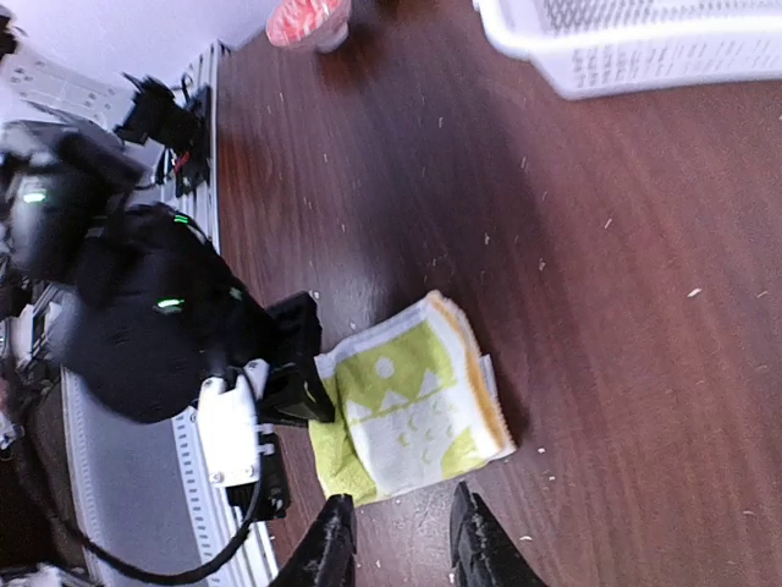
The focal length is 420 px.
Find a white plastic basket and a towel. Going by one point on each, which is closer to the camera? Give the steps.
White plastic basket: at (595, 48), depth: about 19.7 cm
Towel: at (419, 422), depth: about 29.1 cm
Depths: 19.7 < 29.1
Closer: white plastic basket
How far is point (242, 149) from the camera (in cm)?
47.3
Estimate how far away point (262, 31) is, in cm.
53.1
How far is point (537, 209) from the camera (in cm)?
29.5
